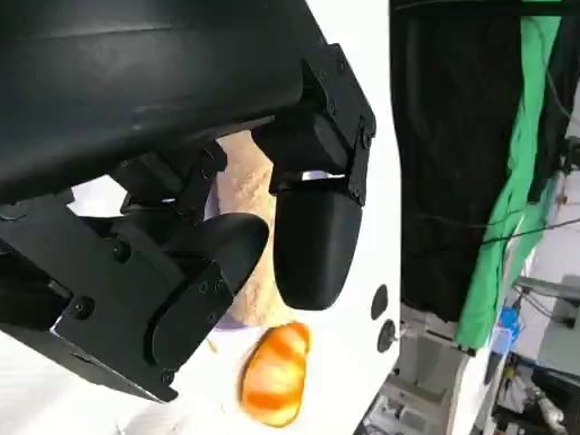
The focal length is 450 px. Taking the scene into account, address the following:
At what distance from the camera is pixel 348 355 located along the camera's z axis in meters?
0.607

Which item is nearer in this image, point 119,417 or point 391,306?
point 119,417

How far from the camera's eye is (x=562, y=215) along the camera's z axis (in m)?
1.719

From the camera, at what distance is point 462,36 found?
2.741 ft

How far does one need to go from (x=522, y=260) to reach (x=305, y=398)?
0.968m

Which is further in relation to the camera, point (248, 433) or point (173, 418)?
point (248, 433)

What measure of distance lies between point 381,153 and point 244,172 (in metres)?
0.311

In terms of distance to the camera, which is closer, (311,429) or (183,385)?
(183,385)

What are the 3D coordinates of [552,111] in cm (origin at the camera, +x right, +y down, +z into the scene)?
(59.9, -24.4, 98.5)

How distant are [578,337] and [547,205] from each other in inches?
15.40

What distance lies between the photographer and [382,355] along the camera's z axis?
2.343ft

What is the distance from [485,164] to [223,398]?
27.23 inches

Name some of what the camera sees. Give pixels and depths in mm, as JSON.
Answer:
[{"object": "towel", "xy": [248, 181], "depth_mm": 310}]

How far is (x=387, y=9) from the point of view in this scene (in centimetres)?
52.0

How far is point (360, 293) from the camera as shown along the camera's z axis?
59.9 centimetres

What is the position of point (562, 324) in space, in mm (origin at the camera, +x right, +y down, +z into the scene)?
(762, 302, 1204)

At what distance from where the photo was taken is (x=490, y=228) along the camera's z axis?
0.887 metres

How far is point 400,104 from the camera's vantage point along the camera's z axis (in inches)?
36.37
